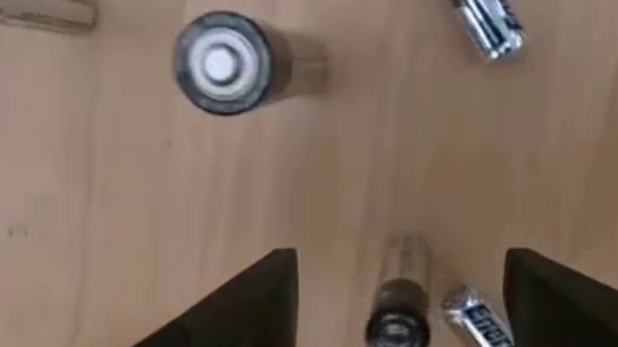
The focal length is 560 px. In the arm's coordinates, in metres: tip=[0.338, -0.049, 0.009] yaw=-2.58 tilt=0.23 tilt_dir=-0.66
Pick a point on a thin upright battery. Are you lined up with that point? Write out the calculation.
Thin upright battery: pixel (399, 316)
Spot straight below the gripper: (411, 277)
Gap right in the image ≈ -0.003 m
Gap up in the image ≈ 0.002 m
Image right, in the arm's axes = (cos(yaw), sin(yaw)) = (cos(-2.58), sin(-2.58)) = (-0.846, -0.533)
Image up, in the arm's axes = (-sin(yaw), cos(yaw)) = (0.533, -0.846)
Move = gap right · image right + gap up · image up = -0.003 · (-0.846, -0.533) + 0.002 · (0.533, -0.846) = (0.004, 0.000) m
New position = tip + move = (0.338, -0.049) + (0.004, 0.000) = (0.342, -0.049) m
Length of the move = √(0.004² + 0.000²) = 0.004 m
Lined up (within 0.02 m)? 0.004 < 0.02, so yes
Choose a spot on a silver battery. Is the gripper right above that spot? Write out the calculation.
Silver battery: pixel (491, 340)
Spot straight below the gripper: (411, 277)
Gap right in the image ≈ 0.017 m
Gap up in the image ≈ -0.018 m
Image right, in the arm's axes = (cos(yaw), sin(yaw)) = (cos(-2.58), sin(-2.58)) = (-0.846, -0.533)
Image up, in the arm's axes = (-sin(yaw), cos(yaw)) = (0.533, -0.846)
Move = gap right · image right + gap up · image up = 0.017 · (-0.846, -0.533) + (-0.018) · (0.533, -0.846) = (-0.024, 0.006) m
New position = tip + move = (0.338, -0.049) + (-0.024, 0.006) = (0.314, -0.043) m
Length of the move = √((-0.024)² + 0.006²) = 0.025 m
Lined up (within 0.02 m)? 0.025 ≥ 0.02, so no
